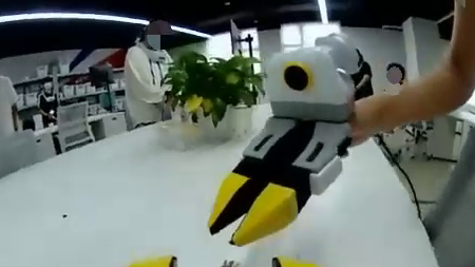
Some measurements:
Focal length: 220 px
**Question:** Estimate the potted plant at pixel (x=212, y=90)'s real width, not how big it looks in the image. Report lengths in inches.
**Answer:** Close to 11.9 inches.

**Question:** What is the distance between the camera and the potted plant at pixel (x=212, y=90)? Report lengths in inches.
**Answer:** Estimated at 27.1 inches.

